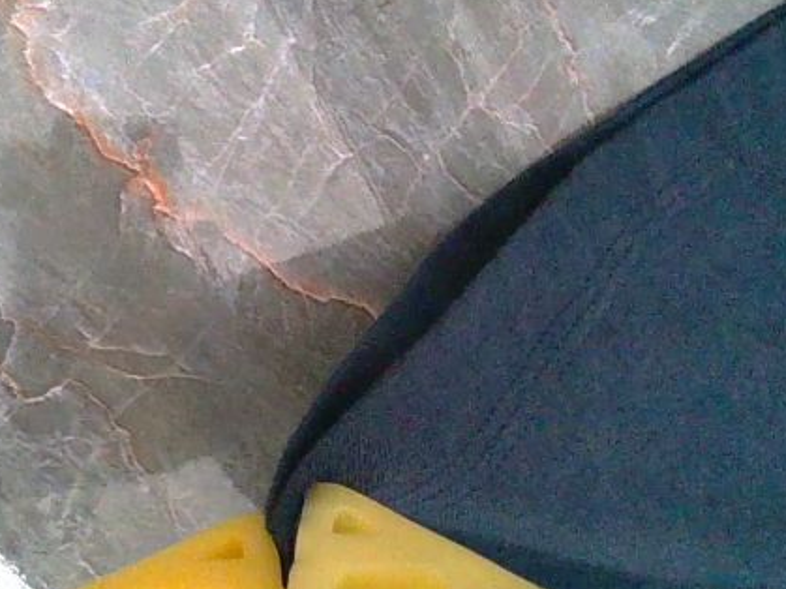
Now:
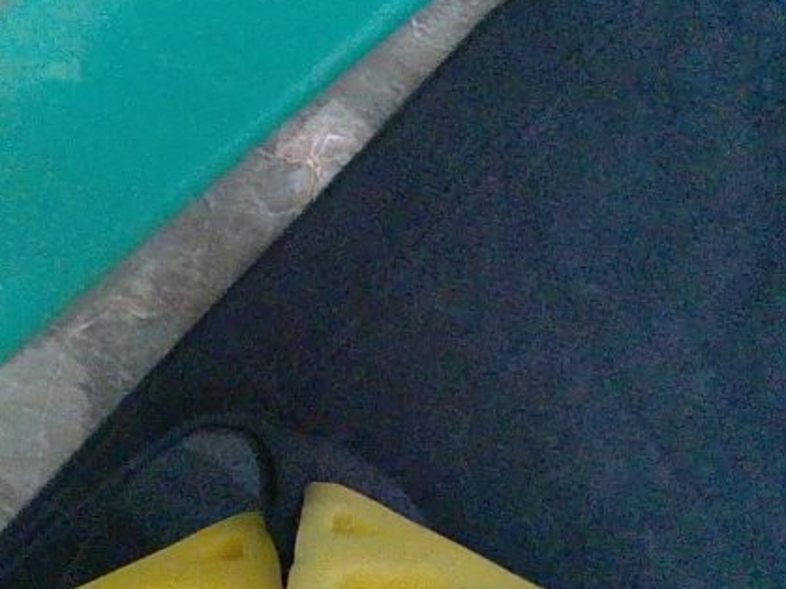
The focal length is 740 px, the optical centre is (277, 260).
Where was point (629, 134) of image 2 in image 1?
out of view
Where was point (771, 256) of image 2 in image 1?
out of view
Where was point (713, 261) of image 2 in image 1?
out of view
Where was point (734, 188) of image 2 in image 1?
out of view
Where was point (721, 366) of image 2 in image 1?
out of view
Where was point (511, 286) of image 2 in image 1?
out of view
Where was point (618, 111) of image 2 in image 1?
out of view
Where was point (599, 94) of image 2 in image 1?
out of view
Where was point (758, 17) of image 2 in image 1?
out of view
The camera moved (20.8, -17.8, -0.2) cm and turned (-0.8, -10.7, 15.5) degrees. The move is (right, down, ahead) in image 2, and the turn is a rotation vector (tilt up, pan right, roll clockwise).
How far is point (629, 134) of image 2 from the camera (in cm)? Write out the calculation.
Match in image 1: out of view, so can't triangulate
Depth ≈ 14.4 cm
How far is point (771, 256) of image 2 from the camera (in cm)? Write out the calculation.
Match in image 1: out of view, so can't triangulate
Depth ≈ 14.8 cm
